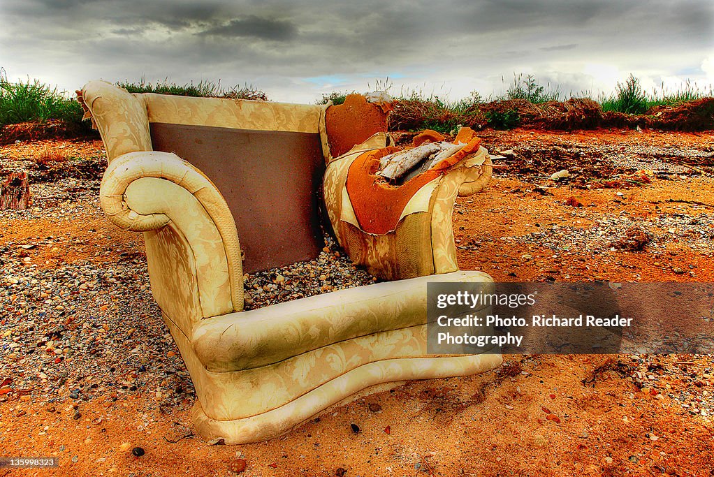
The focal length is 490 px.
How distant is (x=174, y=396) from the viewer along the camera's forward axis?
6.77 feet

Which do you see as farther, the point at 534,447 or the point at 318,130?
the point at 318,130

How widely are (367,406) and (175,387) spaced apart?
2.69ft

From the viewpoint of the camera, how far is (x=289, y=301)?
188 cm

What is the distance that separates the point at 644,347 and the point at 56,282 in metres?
3.05

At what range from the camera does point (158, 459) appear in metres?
1.73

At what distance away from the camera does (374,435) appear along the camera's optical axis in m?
1.88

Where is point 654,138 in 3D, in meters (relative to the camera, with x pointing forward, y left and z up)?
(7.24, -4.36, 1.47)

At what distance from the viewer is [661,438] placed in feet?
5.97

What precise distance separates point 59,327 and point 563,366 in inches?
94.2

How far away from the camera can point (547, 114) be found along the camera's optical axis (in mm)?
7811

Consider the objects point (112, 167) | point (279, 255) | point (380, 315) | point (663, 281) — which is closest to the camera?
point (112, 167)

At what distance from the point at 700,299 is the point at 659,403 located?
3.26ft

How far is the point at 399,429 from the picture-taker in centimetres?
191

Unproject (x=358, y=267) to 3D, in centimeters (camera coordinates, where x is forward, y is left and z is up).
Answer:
(246, -1, -15)

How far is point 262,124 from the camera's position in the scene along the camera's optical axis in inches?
101

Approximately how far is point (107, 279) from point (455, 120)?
6.12 m

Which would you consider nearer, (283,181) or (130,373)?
(130,373)

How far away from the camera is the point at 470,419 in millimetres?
1954

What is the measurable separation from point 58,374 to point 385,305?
4.75 feet

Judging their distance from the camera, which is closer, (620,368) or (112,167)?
(112,167)

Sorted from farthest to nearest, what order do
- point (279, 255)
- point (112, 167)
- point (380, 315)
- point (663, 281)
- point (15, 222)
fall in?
point (15, 222), point (663, 281), point (279, 255), point (380, 315), point (112, 167)

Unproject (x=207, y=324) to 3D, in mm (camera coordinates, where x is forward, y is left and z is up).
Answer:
(1698, 515, -295)
